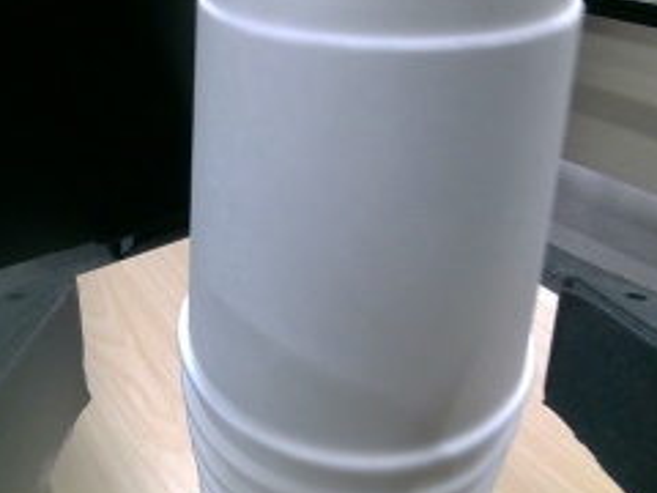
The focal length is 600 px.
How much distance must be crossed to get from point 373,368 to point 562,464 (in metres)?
0.348

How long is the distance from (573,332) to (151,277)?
1.623ft

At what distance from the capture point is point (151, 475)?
0.370 meters

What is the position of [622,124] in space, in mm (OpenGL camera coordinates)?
(737, 307, -1604)

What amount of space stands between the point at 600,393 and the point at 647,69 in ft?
5.452

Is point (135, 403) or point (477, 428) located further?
point (135, 403)

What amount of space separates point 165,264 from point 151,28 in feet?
2.487

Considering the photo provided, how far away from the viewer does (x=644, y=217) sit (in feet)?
5.815

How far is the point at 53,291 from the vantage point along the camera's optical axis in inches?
3.32

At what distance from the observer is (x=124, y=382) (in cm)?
43.5

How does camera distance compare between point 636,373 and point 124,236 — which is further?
point 124,236

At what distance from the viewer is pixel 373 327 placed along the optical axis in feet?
0.331

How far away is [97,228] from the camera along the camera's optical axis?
127.6 cm

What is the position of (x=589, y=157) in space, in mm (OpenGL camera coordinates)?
(696, 238, -1695)

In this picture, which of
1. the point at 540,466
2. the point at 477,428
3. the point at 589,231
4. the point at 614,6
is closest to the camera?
the point at 477,428

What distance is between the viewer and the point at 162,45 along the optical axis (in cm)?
117.5

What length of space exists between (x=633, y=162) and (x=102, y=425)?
156.9cm

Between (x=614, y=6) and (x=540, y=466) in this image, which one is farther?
(x=614, y=6)

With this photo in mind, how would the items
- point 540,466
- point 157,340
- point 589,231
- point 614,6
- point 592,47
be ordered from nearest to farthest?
1. point 540,466
2. point 157,340
3. point 614,6
4. point 592,47
5. point 589,231

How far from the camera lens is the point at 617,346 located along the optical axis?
0.283ft

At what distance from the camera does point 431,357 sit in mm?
106

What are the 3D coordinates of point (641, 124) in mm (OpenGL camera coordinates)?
(767, 300, -1572)

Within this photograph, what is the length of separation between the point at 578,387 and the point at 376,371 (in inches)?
1.24
